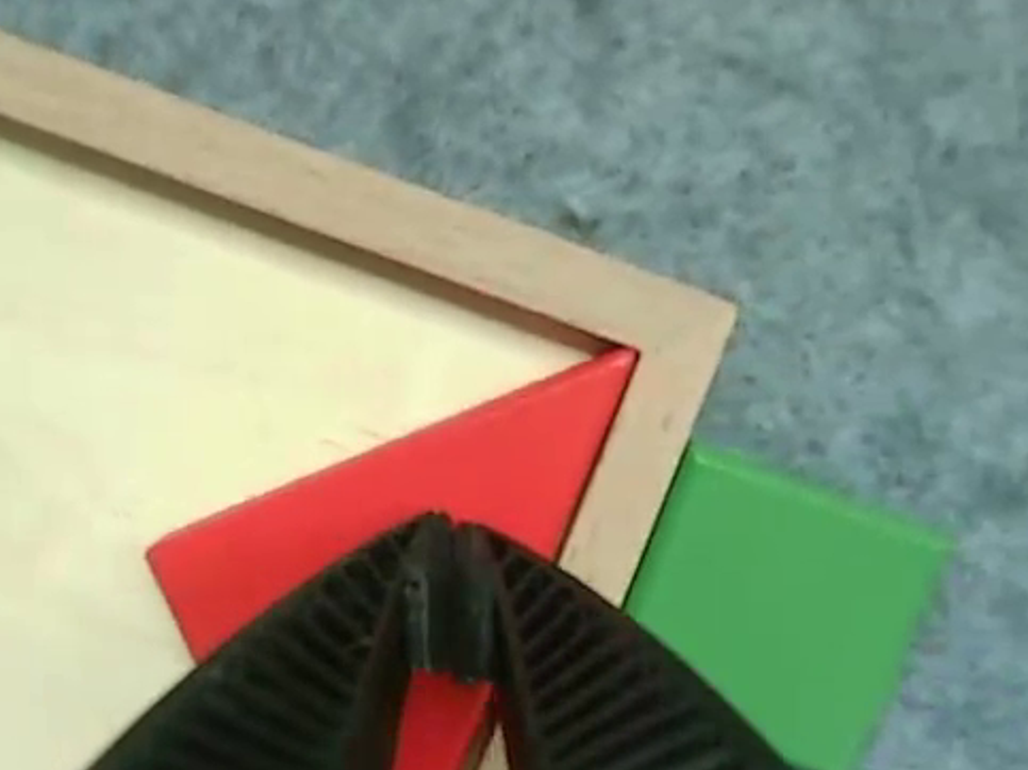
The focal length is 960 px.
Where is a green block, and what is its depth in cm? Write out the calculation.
Pixel: (788, 590)
Edges: (644, 563), (904, 663)
Apparent size = sqrt((904 - 644)**2 + (663 - 563)**2) = 279 px
True size ~ 3.5 cm
Depth = focal length * true size / apparent size = 960 * 3.5 / 279 = 12.0 cm
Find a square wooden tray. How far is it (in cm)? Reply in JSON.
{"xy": [75, 271], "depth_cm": 12.7}
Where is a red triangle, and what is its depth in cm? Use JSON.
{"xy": [505, 466], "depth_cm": 12.2}
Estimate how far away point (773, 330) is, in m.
0.126
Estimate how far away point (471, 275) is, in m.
0.119
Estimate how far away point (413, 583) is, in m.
0.108
